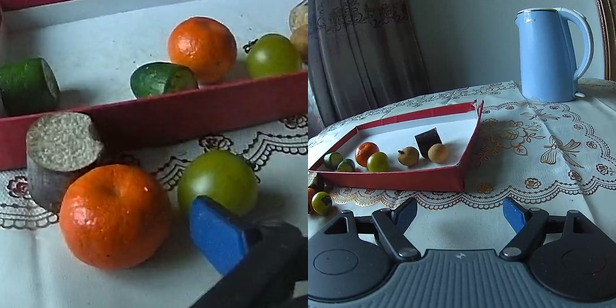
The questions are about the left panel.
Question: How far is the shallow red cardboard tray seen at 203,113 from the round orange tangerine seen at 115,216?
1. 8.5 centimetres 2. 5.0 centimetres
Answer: 1

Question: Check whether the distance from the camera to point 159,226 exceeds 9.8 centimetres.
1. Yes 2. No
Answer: 1

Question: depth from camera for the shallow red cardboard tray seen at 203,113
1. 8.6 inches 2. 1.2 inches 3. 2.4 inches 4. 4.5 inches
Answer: 1

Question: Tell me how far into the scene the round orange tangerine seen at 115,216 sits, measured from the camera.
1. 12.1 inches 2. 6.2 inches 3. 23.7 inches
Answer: 2

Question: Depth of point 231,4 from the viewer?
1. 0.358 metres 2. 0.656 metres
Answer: 1

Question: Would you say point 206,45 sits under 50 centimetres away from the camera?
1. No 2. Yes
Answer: 2

